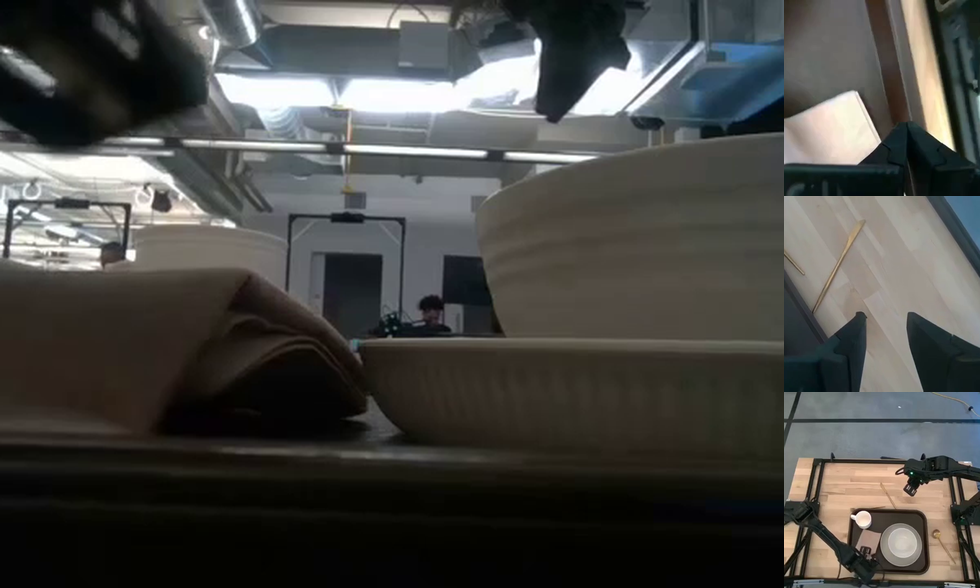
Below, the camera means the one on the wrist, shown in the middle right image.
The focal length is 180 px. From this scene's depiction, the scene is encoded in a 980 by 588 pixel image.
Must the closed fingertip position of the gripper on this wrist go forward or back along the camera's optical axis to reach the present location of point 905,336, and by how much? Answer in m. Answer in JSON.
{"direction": "forward", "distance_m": 0.250}

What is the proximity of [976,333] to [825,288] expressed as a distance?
1.065ft

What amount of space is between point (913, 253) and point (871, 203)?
0.451 feet

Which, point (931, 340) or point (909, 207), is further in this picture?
point (909, 207)

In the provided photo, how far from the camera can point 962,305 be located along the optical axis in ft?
1.262

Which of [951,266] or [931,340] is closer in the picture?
[931,340]

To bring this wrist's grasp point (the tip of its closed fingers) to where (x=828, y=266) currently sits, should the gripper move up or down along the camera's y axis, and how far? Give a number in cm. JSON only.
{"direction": "up", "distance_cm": 7.2}

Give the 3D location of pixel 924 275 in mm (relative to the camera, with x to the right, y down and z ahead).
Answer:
(87, -38, 376)

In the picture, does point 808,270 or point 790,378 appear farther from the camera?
point 808,270

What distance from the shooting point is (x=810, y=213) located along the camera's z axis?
34.5 centimetres

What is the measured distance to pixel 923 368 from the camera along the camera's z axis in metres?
0.086

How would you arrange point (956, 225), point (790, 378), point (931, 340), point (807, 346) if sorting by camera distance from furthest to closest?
point (956, 225)
point (807, 346)
point (931, 340)
point (790, 378)

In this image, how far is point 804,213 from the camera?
34.3 centimetres

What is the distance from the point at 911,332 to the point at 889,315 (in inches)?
10.24

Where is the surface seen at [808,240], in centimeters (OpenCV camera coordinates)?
(-14.8, -10.8, 34.1)

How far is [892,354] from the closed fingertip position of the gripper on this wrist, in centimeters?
26.5

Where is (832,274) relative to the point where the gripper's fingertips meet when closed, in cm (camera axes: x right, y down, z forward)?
(-10.0, -5.7, 23.3)

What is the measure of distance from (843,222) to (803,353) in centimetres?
27.0

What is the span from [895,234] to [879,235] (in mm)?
36

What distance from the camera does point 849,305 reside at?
1.134 feet

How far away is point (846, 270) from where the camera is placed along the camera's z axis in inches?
13.76

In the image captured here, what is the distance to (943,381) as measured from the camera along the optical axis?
68 mm

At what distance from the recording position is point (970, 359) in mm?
59

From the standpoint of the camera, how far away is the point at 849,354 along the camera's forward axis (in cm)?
6.3

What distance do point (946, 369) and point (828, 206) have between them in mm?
378

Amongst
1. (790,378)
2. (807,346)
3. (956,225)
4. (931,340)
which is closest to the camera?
(790,378)

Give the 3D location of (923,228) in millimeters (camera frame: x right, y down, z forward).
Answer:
(87, -140, 383)
